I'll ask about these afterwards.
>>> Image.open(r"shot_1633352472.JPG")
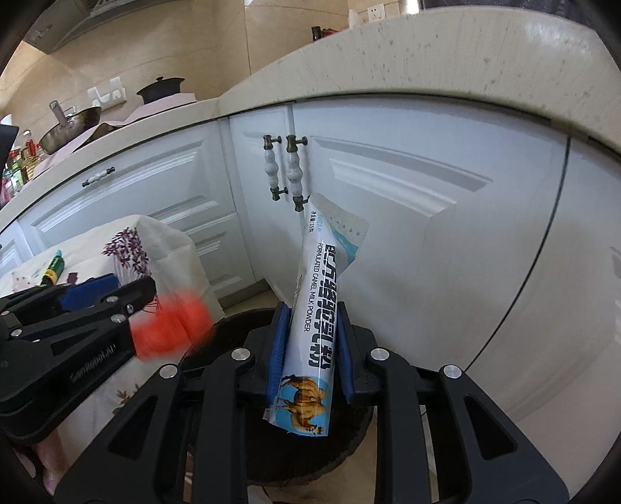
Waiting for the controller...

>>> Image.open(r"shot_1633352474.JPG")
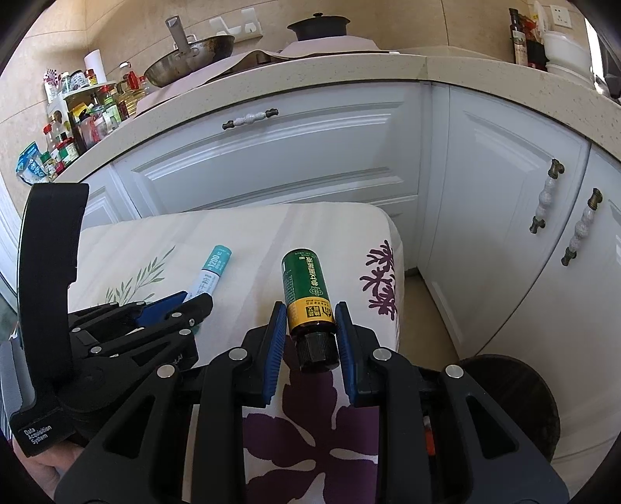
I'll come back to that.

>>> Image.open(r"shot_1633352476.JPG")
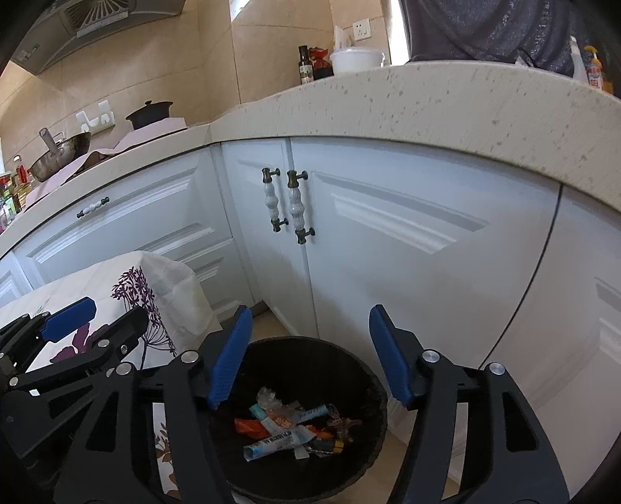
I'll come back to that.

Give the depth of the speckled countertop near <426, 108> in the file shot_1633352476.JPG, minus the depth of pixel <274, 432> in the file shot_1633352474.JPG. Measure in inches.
0.8 inches
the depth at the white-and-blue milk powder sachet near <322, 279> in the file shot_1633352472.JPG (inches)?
4.3 inches
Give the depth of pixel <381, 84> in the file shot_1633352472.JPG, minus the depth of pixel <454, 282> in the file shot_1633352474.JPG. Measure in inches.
-16.5 inches
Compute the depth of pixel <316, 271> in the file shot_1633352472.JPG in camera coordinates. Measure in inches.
4.4 inches
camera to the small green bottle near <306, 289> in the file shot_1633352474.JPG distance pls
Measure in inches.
4.8 inches
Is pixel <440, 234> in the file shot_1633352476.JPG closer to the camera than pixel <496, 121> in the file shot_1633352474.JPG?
yes
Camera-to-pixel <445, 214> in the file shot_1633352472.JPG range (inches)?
6.9 inches
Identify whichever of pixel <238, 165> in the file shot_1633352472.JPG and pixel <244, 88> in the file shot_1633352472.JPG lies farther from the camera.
pixel <238, 165> in the file shot_1633352472.JPG
